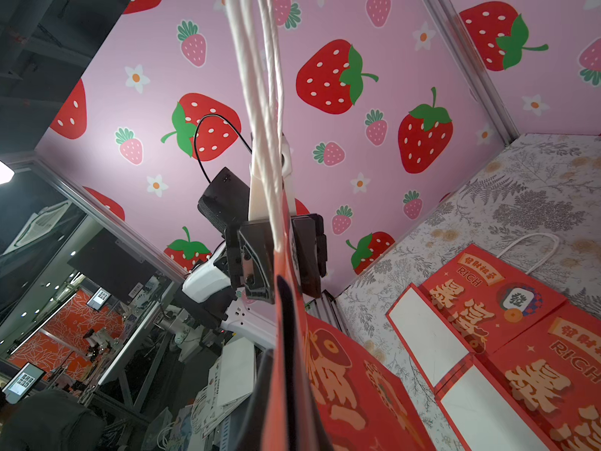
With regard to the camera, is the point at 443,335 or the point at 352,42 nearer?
the point at 443,335

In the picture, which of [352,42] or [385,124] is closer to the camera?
[352,42]

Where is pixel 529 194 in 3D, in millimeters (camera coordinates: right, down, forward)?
(529, -69, 632)

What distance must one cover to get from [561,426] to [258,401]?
51.6cm

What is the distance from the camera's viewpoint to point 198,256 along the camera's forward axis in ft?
2.656

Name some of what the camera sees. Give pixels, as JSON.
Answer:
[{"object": "paper", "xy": [346, 390]}]

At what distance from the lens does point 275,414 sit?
0.218 feet

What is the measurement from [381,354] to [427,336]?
117 millimetres

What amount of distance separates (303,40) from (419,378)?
0.780 meters

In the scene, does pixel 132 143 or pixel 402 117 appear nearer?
pixel 132 143

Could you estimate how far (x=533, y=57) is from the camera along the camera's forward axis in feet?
1.984

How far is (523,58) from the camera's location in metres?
0.622

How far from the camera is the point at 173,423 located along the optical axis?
1.129m

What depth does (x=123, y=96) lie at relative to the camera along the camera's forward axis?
62.3 cm

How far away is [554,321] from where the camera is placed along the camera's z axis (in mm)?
448

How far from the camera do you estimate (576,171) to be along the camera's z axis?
593 mm

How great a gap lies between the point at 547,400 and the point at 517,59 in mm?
664

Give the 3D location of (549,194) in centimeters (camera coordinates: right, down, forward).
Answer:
(54.1, -6.3, 59.8)
